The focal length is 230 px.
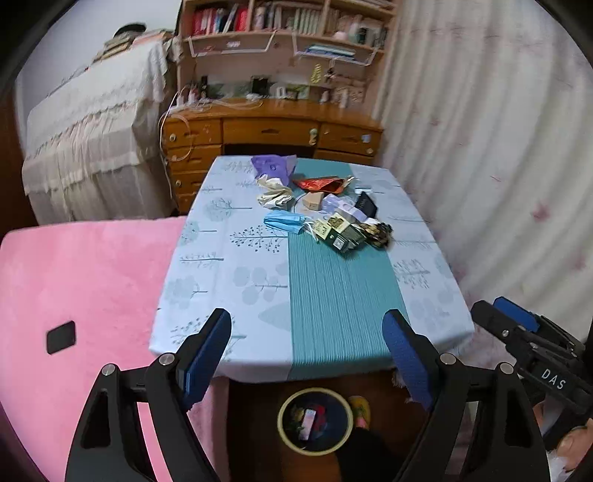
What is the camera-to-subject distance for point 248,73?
1174 millimetres

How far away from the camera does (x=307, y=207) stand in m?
0.614

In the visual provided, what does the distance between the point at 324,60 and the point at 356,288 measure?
4.310 feet

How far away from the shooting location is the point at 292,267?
1.565 ft

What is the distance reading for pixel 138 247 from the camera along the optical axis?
60.7 cm

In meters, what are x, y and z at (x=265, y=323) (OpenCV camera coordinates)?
(-0.071, 0.126, 0.387)

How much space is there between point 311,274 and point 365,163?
104.2 centimetres

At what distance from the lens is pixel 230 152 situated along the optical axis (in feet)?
3.815

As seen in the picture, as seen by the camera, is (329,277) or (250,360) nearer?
(250,360)

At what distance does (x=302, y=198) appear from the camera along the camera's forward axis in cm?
61.2

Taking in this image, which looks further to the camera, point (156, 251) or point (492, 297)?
point (156, 251)

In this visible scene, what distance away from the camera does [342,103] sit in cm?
127.7

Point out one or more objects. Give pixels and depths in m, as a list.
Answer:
- blue face mask (285,222): 0.538 m
- red foil wrapper (319,184): 0.645 m
- round bin (315,421): 0.782 m
- table (230,282): 0.433 m
- purple bag (274,167): 0.626 m
- green printed carton (343,235): 0.521 m

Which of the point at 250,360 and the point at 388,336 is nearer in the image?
the point at 388,336

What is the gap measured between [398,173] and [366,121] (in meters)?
0.419

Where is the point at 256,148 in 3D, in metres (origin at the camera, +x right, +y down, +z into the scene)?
(-0.273, -0.589, 1.162)

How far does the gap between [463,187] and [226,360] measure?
83.6 cm

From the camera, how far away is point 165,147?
1.040m
